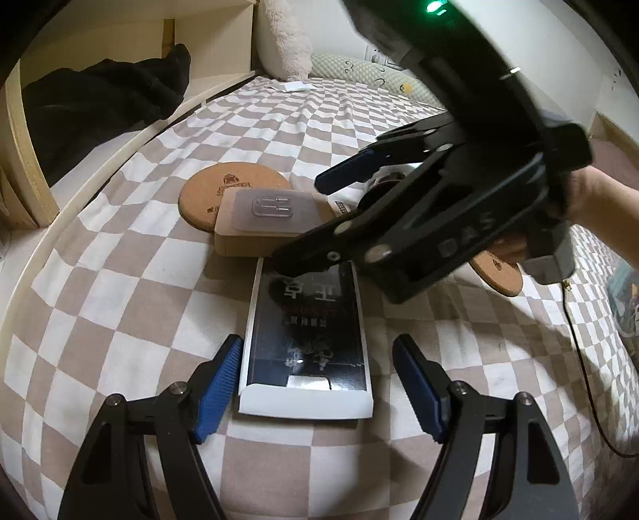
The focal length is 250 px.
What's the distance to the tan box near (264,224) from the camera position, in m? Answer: 0.133 m
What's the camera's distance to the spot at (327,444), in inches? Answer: 3.7 in
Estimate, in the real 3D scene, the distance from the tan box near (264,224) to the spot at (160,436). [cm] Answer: 11.3 cm
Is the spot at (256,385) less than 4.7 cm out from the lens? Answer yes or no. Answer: No
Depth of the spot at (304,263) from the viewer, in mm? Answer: 116 mm
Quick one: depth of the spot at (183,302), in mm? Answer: 124 mm
